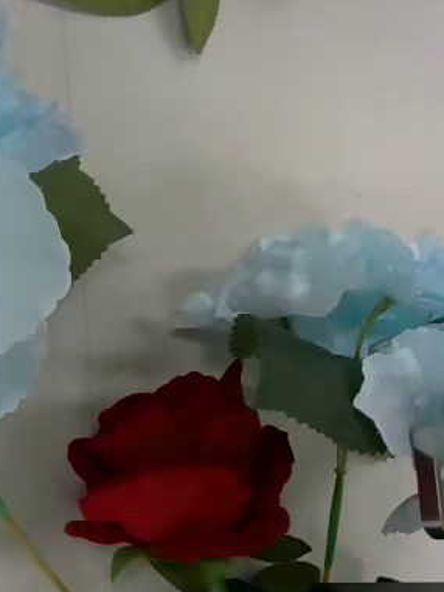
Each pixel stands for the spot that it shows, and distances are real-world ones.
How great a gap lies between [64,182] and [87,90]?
0.062m

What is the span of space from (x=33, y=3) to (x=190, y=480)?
215mm

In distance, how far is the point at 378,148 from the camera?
36.0 centimetres

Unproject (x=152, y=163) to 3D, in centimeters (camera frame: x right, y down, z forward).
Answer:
(-3.2, -6.1, 28.7)

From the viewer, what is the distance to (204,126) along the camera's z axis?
0.304 m

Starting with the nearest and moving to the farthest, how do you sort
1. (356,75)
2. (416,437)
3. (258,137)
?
1. (416,437)
2. (258,137)
3. (356,75)

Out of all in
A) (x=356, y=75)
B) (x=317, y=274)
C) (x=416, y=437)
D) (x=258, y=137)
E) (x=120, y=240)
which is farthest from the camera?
(x=356, y=75)

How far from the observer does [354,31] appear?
0.362 metres

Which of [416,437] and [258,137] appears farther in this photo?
[258,137]

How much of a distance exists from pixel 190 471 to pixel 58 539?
65 millimetres

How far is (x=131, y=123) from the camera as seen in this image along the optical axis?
0.285m

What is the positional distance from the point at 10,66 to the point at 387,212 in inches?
8.44

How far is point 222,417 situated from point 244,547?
0.177 feet

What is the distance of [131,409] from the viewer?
0.247 meters

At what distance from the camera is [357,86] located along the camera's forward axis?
1.173 ft

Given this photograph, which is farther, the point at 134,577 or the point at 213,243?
the point at 213,243

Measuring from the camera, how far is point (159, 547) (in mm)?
238

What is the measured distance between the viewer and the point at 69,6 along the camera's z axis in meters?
0.277

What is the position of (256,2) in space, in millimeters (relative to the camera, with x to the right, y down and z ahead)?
(18, -154, 330)

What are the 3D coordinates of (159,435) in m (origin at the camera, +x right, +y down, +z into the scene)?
(-0.025, 0.057, 0.242)

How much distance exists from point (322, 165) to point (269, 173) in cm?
3.5

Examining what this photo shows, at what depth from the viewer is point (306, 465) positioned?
1.008ft

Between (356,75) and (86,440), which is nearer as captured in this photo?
(86,440)
